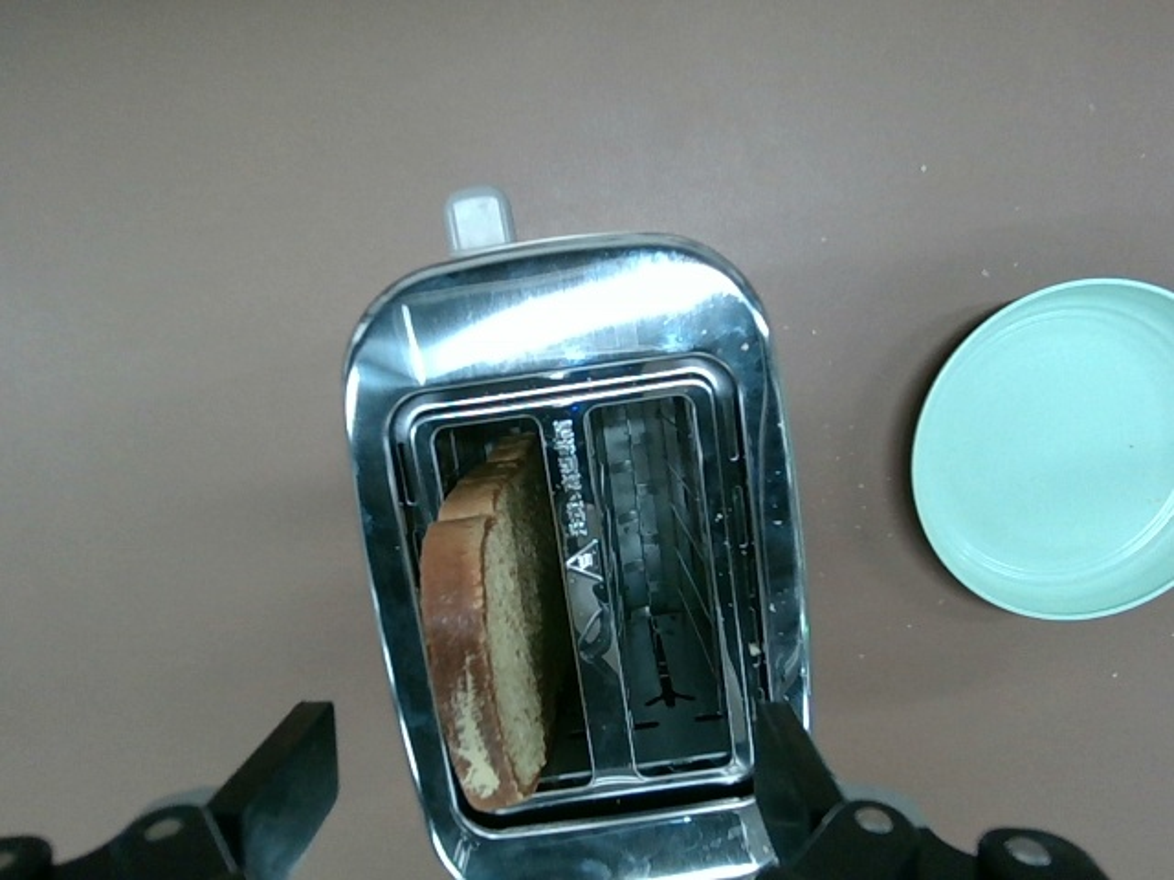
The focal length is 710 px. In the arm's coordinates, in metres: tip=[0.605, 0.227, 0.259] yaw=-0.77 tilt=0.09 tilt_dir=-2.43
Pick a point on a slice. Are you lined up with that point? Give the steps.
Slice: at (490, 572)
Where the gripper would land: (565, 582)
Gap right in the image: about -0.021 m
Gap up in the image: about 0.013 m
Image right, in the arm's axes = (cos(yaw), sin(yaw)) = (cos(-0.77), sin(-0.77)) = (0.718, -0.696)
Image up, in the arm's axes = (-sin(yaw), cos(yaw)) = (0.696, 0.718)
Move = gap right * image right + gap up * image up = -0.021 * (0.718, -0.696) + 0.013 * (0.696, 0.718) = (-0.006, 0.024) m
Target = tip + move = (0.605, 0.227) + (-0.006, 0.024) = (0.599, 0.251) m
Distance to move = sqrt((-0.006)^2 + 0.024^2) = 0.025 m
Lined up (within 0.02 m)? 0.025 >= 0.02, so no
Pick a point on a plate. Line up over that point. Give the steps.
Plate: at (1046, 426)
Where the gripper would land: (565, 582)
Gap right in the image: about 0.280 m
Gap up in the image: about 0.023 m
Image right, in the arm's axes = (cos(yaw), sin(yaw)) = (cos(-0.77), sin(-0.77)) = (0.718, -0.696)
Image up, in the arm's axes = (-sin(yaw), cos(yaw)) = (0.696, 0.718)
Move = gap right * image right + gap up * image up = 0.280 * (0.718, -0.696) + 0.023 * (0.696, 0.718) = (0.217, -0.178) m
Target = tip + move = (0.605, 0.227) + (0.217, -0.178) = (0.822, 0.049) m
Distance to move = sqrt(0.217^2 + (-0.178)^2) = 0.281 m
Lined up before the move (within 0.02 m)? 0.281 >= 0.02, so no
